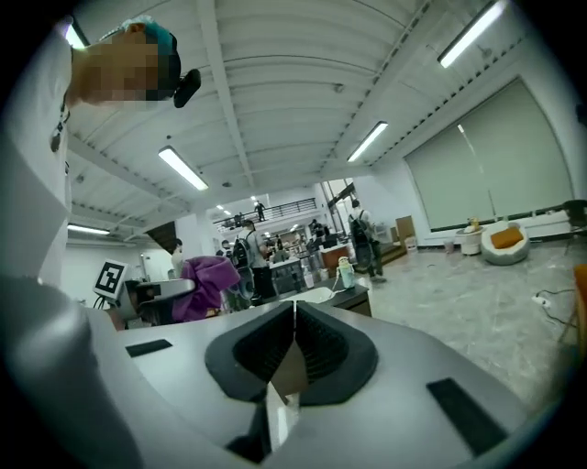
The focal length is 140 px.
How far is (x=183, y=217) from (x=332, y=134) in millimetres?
4117

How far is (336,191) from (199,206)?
433.8 centimetres

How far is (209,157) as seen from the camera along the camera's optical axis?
1.916 m

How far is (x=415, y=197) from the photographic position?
2.876 metres

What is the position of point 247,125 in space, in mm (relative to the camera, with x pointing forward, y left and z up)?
(1575, 657, 1527)

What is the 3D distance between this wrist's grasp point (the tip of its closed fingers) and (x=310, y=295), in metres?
1.046

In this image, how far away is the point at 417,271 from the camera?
205.6 cm

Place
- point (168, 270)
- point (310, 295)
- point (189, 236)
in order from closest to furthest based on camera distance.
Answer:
point (310, 295), point (189, 236), point (168, 270)

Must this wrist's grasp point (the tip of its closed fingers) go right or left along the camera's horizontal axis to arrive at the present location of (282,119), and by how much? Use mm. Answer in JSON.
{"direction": "left", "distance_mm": 161}

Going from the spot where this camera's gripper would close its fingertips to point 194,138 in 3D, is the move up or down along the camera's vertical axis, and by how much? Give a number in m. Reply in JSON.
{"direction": "up", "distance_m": 1.385}

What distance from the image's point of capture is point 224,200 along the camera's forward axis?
3316mm

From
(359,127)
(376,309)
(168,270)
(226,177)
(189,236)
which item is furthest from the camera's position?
(168,270)

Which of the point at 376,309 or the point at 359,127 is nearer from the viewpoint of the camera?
the point at 376,309

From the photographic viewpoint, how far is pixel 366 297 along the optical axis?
2.616 ft

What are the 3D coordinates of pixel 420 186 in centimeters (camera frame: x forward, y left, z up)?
(274.3, -324.4, 125.4)

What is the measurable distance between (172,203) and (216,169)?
1426 millimetres

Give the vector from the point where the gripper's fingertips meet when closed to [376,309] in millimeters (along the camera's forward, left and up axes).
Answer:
(1459, -1097, -938)

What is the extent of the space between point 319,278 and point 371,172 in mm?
3707

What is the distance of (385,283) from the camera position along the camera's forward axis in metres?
2.150

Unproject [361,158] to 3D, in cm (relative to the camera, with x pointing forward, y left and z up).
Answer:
(336.3, -186.8, 211.9)

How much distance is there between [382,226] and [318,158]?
117.07 inches

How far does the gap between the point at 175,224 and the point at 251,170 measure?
2.752 m

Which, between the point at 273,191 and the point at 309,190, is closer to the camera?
the point at 273,191

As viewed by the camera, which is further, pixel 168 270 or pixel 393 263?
pixel 168 270

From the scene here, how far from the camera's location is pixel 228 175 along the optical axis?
2630 mm

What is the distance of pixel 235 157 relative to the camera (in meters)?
2.152

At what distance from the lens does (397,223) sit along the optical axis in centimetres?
351.8
